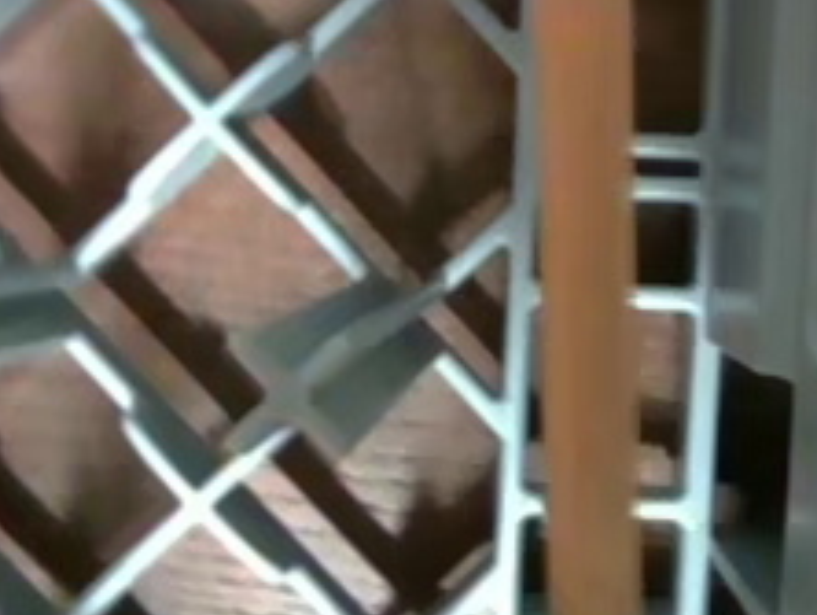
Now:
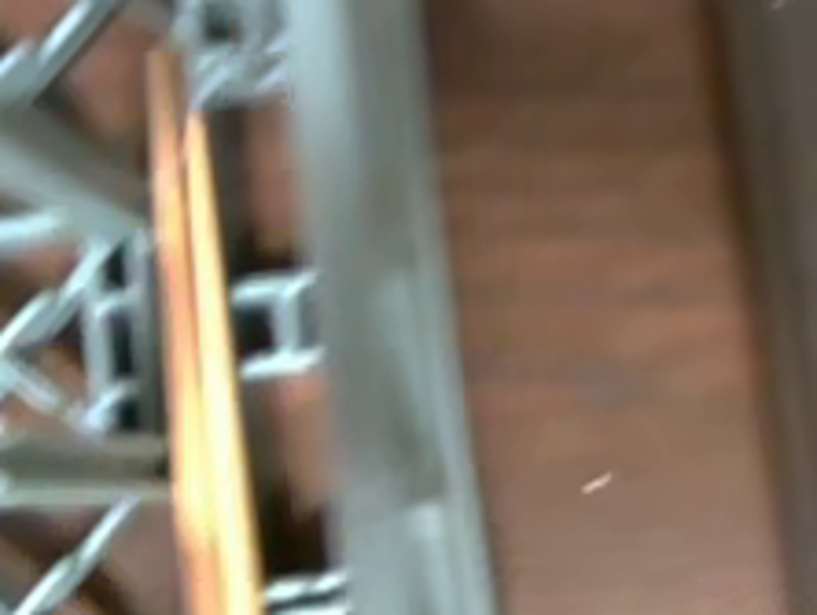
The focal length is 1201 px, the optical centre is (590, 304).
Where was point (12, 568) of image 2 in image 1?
[196, 56]
